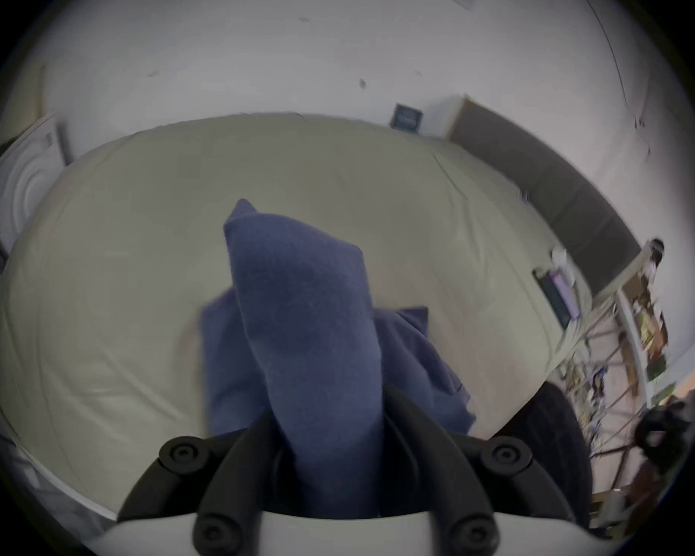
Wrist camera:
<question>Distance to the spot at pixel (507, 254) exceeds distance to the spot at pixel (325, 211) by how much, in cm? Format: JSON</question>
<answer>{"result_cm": 7.6}</answer>
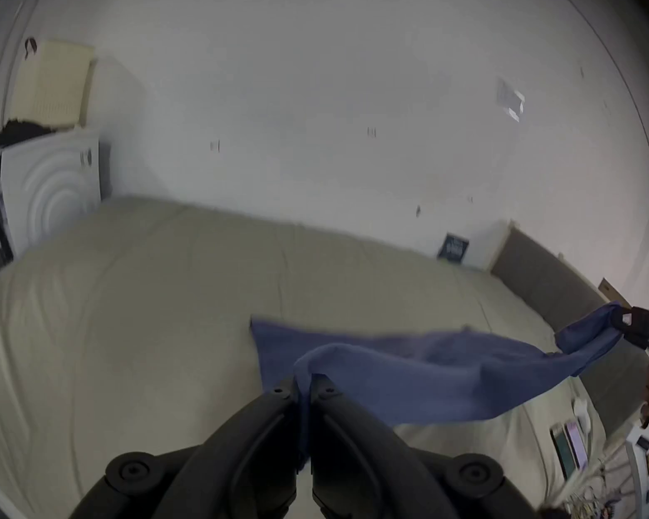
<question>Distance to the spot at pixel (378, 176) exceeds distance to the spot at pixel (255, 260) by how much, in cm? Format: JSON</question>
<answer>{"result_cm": 31.5}</answer>
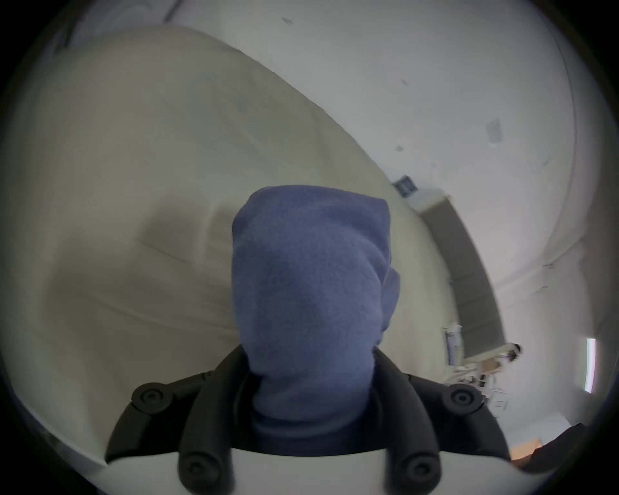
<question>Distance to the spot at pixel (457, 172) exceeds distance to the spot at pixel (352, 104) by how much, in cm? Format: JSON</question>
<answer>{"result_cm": 22.9}</answer>
